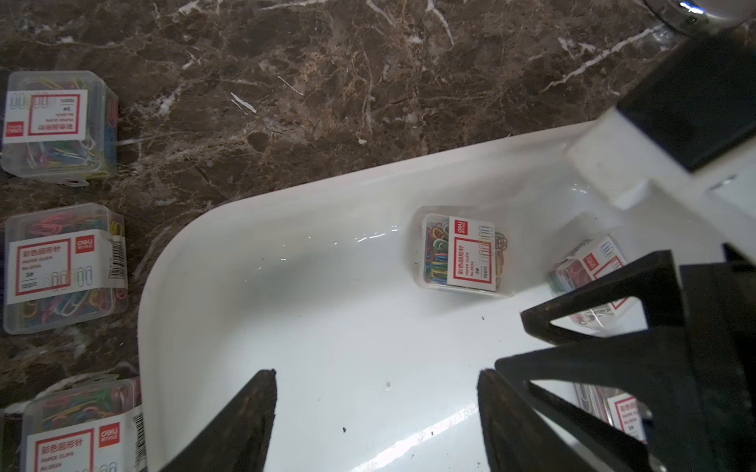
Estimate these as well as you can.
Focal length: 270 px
Prompt: How far forward along the tool axis does the label at pixel (90,266) sit relative to the gripper's fingertips?
Response: 7.5 cm forward.

Prompt: How far forward along the tool axis does the large shallow white plastic tray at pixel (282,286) sit relative to the gripper's fingertips?
Response: 9.5 cm forward.

Prompt: Quick one: lateral offset from the jaws to the large shallow white plastic tray?
Response: 6.8 cm to the left, roughly.

Prompt: sideways offset the label at pixel (90,266) vs gripper
Response: Best guess: 17.5 cm to the left.

